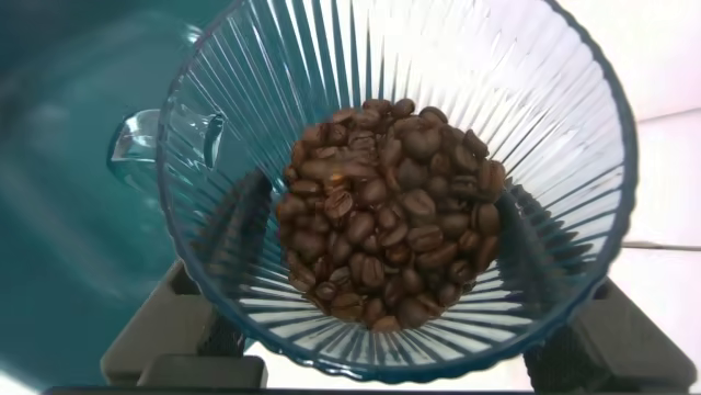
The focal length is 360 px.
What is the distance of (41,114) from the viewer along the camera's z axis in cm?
19.3

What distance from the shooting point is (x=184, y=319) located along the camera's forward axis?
0.083 m

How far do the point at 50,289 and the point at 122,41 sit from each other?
146 mm

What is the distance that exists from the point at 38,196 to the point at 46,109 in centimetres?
4.9

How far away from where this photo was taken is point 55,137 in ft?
0.640

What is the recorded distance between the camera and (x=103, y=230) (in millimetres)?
205

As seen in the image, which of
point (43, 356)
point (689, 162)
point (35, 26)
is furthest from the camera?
point (689, 162)

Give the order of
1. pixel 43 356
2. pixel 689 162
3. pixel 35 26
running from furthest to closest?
pixel 689 162 > pixel 35 26 > pixel 43 356

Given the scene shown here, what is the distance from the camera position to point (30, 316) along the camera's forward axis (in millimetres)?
154

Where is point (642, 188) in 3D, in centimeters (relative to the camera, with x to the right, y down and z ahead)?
(29.6, -1.3, 35.3)

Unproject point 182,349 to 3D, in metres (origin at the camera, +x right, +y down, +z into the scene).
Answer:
(-0.036, 0.033, 0.078)

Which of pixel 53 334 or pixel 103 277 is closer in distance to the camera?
pixel 53 334

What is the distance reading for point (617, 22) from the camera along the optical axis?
0.292m

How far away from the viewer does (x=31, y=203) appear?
7.40 inches

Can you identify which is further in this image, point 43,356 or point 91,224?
point 91,224

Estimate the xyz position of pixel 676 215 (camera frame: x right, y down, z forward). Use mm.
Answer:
(299, 13, 320)

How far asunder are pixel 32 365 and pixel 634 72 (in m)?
0.470

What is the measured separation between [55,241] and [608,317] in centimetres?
24.5

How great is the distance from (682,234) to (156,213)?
42.5cm

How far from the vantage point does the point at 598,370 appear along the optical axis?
2.90 inches

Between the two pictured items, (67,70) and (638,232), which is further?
(638,232)

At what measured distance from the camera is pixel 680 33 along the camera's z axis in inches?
11.21

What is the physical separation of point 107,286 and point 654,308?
41.5cm
